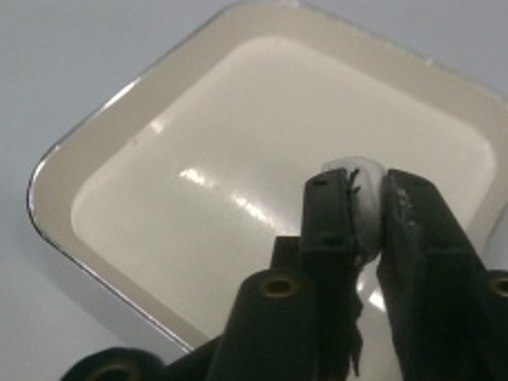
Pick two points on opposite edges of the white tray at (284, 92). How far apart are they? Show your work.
True span ≈ 17.7 cm
Edges: (43, 235), (481, 84)
Span in the image = sqrt((481 - 43)^2 + (235 - 84)^2) = 463 px
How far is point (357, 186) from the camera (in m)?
0.09
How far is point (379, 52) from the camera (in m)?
0.22
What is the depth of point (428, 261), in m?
0.07
